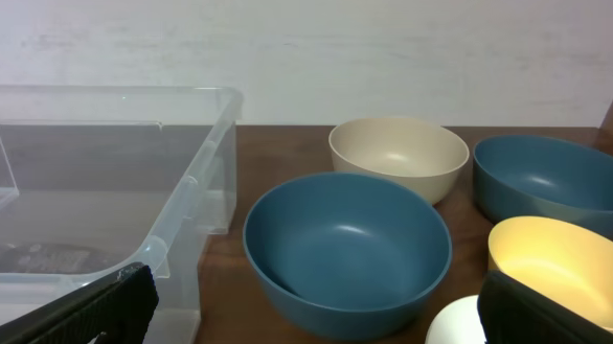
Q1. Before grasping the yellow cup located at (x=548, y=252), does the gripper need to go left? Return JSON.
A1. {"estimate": false}

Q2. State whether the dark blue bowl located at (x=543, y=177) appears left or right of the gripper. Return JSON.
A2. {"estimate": "right"}

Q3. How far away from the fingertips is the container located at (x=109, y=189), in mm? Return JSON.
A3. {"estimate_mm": 398}

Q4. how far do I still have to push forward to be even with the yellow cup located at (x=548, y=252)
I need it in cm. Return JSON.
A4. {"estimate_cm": 18.7}

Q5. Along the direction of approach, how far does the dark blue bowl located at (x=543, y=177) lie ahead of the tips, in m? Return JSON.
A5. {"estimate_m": 0.319}

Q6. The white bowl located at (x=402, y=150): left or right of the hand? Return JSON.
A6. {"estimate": "right"}

